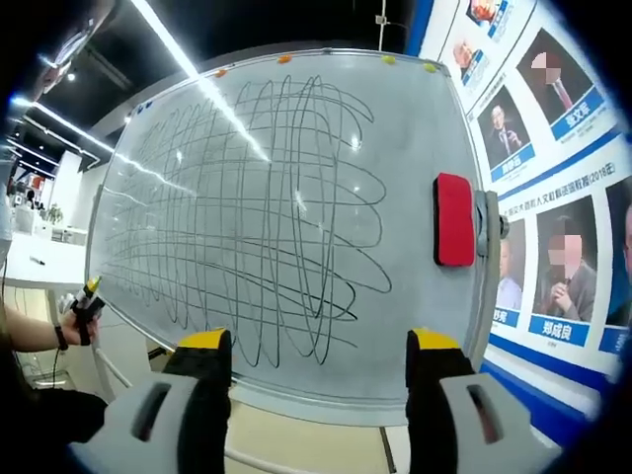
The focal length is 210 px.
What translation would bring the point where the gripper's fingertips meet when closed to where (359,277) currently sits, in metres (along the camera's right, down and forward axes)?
(0.036, -0.013, 0.097)

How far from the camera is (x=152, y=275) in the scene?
26.9 centimetres

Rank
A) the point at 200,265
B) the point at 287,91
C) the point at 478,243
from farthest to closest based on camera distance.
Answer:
the point at 287,91 → the point at 200,265 → the point at 478,243

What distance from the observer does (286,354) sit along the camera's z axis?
222mm

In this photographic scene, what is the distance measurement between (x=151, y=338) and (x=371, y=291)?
1.241ft

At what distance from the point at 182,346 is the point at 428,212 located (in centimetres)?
26.4

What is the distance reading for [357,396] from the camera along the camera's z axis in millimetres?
202

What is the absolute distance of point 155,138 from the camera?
0.32 m

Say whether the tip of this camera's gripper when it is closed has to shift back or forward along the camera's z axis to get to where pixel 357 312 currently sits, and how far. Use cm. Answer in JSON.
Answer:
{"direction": "forward", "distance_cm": 9.2}

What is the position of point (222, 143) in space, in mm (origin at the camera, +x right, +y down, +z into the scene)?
(-151, -153, 279)

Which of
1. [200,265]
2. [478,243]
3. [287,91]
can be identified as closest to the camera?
[478,243]

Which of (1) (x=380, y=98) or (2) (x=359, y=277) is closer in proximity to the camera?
(2) (x=359, y=277)

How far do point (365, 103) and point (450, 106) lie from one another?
0.15 m

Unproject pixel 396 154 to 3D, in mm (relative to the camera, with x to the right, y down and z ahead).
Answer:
(103, -111, 240)

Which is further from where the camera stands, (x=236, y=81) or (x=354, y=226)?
(x=236, y=81)

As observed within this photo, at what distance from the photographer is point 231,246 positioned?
251mm

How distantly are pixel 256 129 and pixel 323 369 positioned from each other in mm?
344

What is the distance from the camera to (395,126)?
9.71 inches

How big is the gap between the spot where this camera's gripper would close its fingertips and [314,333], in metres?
0.11

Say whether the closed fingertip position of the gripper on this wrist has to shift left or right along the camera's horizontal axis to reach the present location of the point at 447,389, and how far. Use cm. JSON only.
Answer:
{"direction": "right", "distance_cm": 3.6}

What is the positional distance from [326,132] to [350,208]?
0.12 metres

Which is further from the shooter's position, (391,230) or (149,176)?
(149,176)

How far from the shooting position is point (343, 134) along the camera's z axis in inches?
9.99

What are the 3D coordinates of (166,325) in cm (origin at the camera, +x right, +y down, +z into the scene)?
(-24.8, 14.0, 25.2)

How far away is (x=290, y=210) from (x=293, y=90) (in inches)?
8.55

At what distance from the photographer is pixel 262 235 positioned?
0.812ft

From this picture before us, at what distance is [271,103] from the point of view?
28.0 cm
